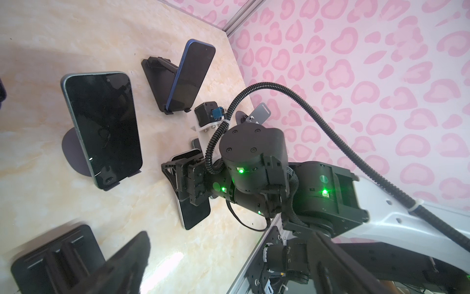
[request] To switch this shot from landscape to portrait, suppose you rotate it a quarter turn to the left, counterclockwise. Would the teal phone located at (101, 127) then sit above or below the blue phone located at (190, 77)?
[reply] below
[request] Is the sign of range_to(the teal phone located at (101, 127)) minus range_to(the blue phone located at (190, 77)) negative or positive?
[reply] negative
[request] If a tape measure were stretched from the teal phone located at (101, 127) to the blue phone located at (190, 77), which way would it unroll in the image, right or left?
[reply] right
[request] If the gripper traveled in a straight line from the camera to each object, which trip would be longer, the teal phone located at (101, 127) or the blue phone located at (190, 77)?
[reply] the blue phone
